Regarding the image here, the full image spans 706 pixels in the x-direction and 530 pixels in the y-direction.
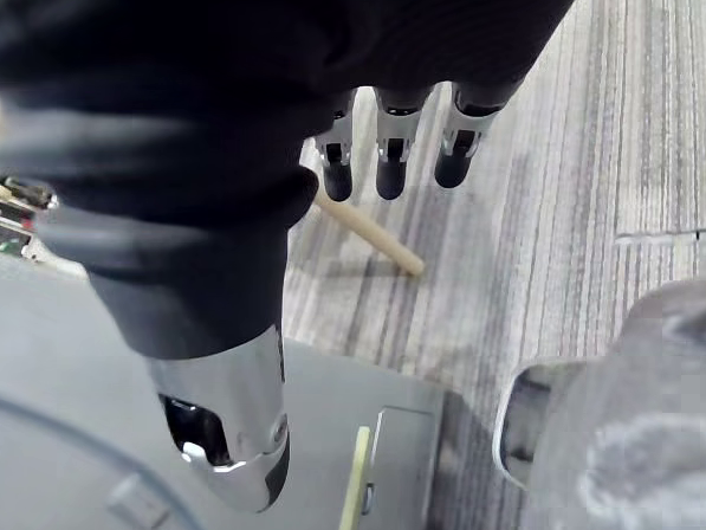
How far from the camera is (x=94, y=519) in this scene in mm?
154

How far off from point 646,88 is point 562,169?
117 millimetres

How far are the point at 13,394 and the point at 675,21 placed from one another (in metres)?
0.66

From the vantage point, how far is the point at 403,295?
0.52m

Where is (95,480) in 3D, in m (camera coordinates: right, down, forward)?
(-0.117, 0.098, 0.156)

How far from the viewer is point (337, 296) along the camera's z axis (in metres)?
0.63

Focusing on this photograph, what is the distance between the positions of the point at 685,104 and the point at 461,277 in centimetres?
28.6

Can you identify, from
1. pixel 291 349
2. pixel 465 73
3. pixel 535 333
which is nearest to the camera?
pixel 465 73

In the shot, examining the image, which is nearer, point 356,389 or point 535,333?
point 356,389

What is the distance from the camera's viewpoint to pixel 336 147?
0.14 metres

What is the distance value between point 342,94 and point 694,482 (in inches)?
5.96

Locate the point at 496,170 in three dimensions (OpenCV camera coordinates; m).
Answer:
(0.198, -0.130, 0.498)

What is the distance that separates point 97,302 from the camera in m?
0.17

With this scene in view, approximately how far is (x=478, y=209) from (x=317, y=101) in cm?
47.3

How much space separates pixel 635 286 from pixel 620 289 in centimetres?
1.2

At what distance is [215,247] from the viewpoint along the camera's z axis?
0.05 metres

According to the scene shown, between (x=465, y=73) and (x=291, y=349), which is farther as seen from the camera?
(x=291, y=349)

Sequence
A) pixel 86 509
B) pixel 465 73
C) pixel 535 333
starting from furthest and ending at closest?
pixel 535 333
pixel 86 509
pixel 465 73

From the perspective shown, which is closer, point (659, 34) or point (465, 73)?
point (465, 73)

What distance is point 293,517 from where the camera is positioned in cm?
22.9

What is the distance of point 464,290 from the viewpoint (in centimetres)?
45.6

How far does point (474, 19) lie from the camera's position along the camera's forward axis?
0.192ft

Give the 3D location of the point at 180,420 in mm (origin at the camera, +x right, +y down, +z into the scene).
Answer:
(-29, 26, 59)
